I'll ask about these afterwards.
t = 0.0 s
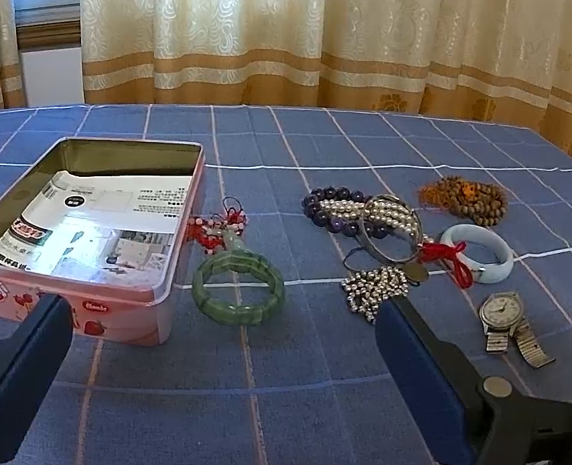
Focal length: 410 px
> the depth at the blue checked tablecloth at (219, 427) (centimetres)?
19.6 cm.
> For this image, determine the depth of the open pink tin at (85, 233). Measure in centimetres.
31.2 cm.
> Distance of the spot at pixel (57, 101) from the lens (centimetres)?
88.2 cm.
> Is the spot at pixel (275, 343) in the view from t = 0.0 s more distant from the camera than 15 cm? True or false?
True.
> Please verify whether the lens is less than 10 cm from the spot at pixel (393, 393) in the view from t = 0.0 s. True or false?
False.
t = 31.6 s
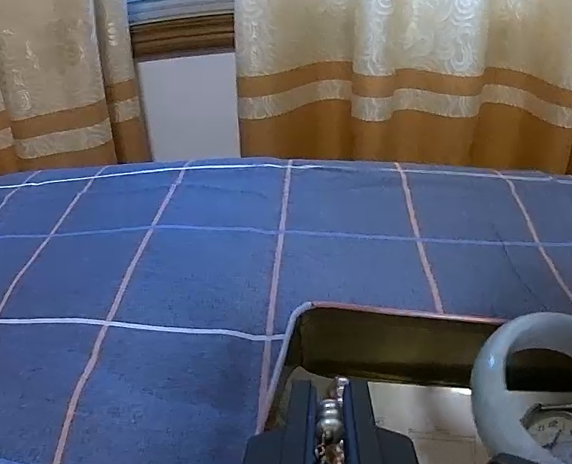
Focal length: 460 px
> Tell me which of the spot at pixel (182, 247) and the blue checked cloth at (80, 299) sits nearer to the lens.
The blue checked cloth at (80, 299).
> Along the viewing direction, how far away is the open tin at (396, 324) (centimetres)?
17.7 cm.
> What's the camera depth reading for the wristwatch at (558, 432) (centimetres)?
15.3 cm.
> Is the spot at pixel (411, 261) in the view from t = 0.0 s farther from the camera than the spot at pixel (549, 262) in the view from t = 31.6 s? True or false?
True.
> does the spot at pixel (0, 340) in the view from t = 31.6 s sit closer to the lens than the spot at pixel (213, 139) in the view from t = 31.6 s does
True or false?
True.
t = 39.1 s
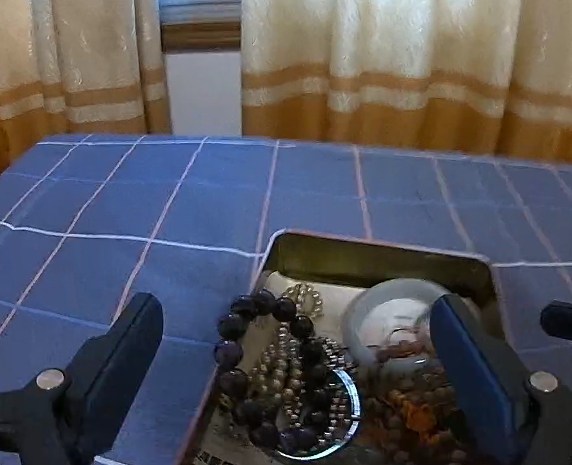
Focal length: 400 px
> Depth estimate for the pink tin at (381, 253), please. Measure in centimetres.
25.5 cm.
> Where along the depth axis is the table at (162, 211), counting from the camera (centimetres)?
34.8 cm.
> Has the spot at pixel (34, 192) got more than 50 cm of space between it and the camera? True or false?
False.
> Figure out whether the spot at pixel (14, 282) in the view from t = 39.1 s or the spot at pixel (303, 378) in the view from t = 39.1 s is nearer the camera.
The spot at pixel (303, 378) in the view from t = 39.1 s.
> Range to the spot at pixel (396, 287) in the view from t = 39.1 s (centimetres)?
25.6 cm.
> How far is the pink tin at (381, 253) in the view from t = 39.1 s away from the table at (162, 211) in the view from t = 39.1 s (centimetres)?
20.0 cm.
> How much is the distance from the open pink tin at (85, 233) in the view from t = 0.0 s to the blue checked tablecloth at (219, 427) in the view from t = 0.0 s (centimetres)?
20.3 cm.
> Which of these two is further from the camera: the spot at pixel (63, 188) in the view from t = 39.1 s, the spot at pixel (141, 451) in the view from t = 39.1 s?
The spot at pixel (63, 188) in the view from t = 39.1 s.
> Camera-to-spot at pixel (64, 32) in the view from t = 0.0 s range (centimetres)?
79.3 cm.
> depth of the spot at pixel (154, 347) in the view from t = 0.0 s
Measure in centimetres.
23.4 cm.
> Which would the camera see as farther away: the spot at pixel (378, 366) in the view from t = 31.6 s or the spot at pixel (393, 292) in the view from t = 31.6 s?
The spot at pixel (393, 292) in the view from t = 31.6 s.
